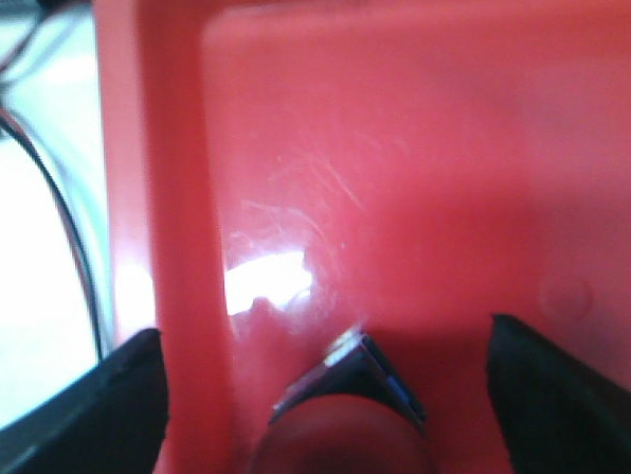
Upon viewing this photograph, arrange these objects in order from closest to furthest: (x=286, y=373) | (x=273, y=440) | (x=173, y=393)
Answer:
(x=273, y=440), (x=173, y=393), (x=286, y=373)

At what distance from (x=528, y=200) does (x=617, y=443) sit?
11.7cm

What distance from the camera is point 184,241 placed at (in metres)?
0.164

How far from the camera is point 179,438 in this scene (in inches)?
6.03

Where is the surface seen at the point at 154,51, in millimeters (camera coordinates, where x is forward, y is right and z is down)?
(160, -50, -57)

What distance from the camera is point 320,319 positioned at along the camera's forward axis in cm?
17.8

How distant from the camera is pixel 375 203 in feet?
0.588

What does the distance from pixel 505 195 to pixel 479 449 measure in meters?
0.083

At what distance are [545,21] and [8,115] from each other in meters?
0.198

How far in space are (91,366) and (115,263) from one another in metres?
0.059

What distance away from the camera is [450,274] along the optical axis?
17.5cm

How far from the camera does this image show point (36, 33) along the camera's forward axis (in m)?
0.202

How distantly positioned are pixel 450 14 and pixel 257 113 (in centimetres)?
7.5

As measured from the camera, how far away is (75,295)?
19.2 centimetres

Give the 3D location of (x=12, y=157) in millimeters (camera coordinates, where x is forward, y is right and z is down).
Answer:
(198, -114, -30)

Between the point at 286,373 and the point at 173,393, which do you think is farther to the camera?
the point at 286,373

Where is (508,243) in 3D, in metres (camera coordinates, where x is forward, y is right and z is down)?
(0.174, 0.064, 0.002)

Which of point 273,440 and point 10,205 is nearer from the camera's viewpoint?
point 273,440

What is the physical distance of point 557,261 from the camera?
6.79 inches

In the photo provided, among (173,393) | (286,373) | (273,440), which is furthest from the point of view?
(286,373)

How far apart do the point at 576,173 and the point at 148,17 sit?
146 millimetres

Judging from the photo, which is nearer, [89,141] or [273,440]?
[273,440]

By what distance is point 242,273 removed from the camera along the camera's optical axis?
7.10 inches
